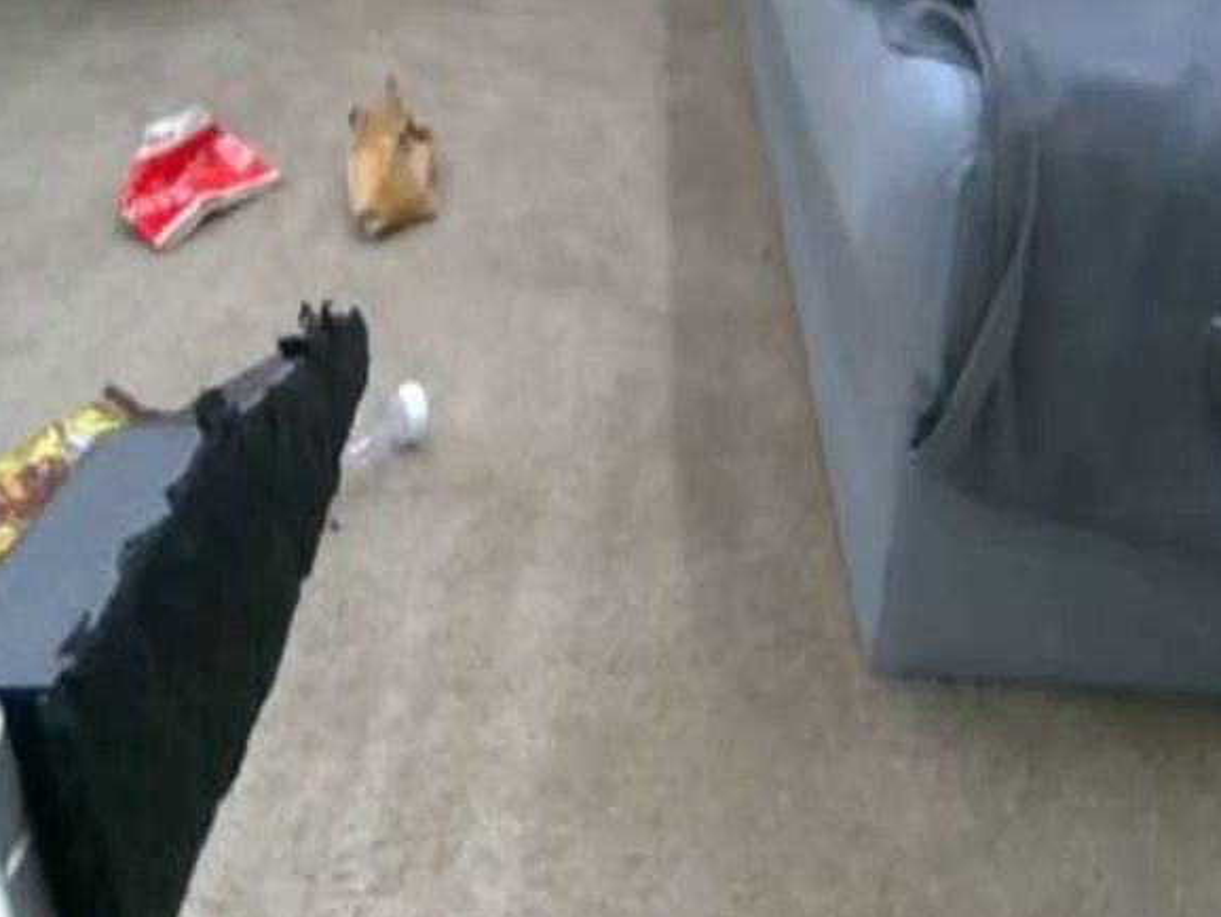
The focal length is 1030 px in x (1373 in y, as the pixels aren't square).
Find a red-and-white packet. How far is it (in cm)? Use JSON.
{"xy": [193, 167], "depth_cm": 104.6}
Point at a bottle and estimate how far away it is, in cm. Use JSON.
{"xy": [389, 427], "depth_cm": 76.1}
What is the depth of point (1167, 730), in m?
0.625
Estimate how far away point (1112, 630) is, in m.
0.607
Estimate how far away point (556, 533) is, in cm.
72.3
